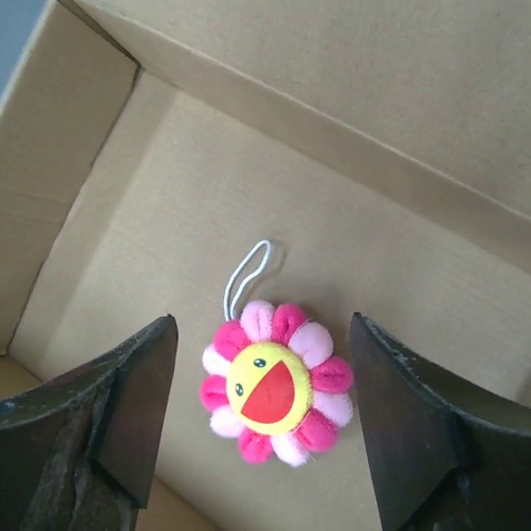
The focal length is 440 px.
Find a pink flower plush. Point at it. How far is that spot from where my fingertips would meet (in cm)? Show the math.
Where the fingertips would meet: pixel (263, 326), depth ≈ 14.9 cm
Pink flower plush: pixel (276, 388), depth ≈ 18.5 cm
Forward = object depth - fingertip depth = 18.5 - 14.9 = 3.6 cm
Right of the fingertips ≈ 0.4 cm
Down from the fingertips ≈ 3.1 cm
Total distance = sqrt(forward^2 + right^2 + down^2) = sqrt(3.6^2 + 0.4^2 + 3.1^2) = 4.8 cm
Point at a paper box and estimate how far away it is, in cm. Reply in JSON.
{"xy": [426, 151], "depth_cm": 13.0}
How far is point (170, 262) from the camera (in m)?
0.224
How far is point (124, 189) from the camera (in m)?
0.233
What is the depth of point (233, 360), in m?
0.196
